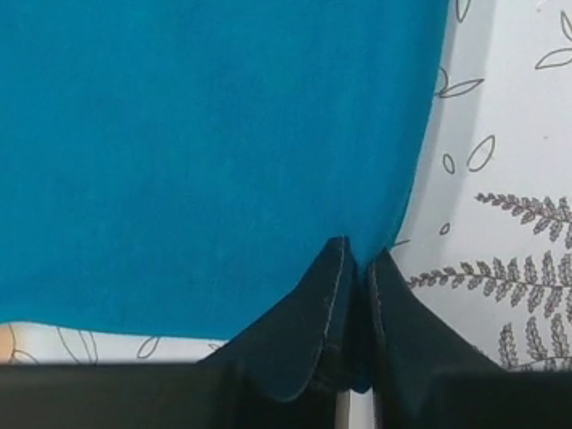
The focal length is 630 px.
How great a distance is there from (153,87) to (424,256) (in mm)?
77

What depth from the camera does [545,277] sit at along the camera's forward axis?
14.7 centimetres

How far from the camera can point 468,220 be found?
14.9cm

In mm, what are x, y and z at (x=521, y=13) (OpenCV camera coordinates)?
(55, -47, 140)

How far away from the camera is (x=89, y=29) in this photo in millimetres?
155

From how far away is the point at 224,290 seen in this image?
158 millimetres

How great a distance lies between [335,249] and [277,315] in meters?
0.041

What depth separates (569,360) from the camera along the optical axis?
0.489ft

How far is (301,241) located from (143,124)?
47 millimetres

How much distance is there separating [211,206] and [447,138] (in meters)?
0.059

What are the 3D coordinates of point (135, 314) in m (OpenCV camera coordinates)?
(-0.037, 0.025, 0.165)

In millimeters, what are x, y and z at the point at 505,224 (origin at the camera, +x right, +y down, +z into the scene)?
(53, 2, 148)

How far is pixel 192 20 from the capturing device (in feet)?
0.490

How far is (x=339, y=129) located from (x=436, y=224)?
3.3 cm

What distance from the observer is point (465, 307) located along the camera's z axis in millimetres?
153

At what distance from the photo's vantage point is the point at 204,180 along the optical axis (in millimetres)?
154

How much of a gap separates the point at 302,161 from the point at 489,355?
0.066m

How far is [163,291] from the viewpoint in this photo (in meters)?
0.162
